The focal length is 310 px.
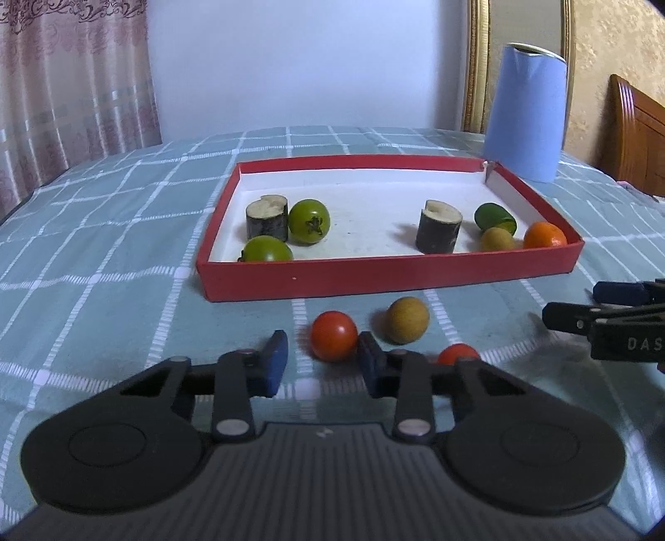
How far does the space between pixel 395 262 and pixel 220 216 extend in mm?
148

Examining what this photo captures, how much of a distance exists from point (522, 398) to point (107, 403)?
10.5 cm

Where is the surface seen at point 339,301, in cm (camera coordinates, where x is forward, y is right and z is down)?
(20.1, 1.0, 2.5)

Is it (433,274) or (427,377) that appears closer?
(427,377)

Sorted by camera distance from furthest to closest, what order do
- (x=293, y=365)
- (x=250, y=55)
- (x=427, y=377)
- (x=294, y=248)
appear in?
1. (x=250, y=55)
2. (x=294, y=248)
3. (x=293, y=365)
4. (x=427, y=377)

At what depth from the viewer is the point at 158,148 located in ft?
1.813

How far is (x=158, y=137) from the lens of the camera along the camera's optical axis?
114.2 centimetres

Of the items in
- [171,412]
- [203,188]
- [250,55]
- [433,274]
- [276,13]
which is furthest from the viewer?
[250,55]

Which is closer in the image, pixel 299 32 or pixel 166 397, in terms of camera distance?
pixel 166 397

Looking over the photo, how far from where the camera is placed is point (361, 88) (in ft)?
3.152

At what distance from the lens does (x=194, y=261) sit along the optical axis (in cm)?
23.6

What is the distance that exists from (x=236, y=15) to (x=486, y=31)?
2.834 feet

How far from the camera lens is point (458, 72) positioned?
857 mm

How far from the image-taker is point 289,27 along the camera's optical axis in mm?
852

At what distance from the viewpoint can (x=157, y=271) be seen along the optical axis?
8.88 inches

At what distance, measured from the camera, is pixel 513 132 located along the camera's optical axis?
1.335ft

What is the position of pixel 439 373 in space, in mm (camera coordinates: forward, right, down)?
(92, 38, 36)

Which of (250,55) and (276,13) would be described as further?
(250,55)

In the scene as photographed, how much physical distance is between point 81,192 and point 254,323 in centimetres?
44.1

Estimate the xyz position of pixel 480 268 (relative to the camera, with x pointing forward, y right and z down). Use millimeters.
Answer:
(200, 111, 4)

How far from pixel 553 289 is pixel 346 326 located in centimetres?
18.6

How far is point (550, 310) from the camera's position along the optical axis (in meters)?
0.163

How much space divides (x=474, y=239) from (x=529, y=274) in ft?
0.211
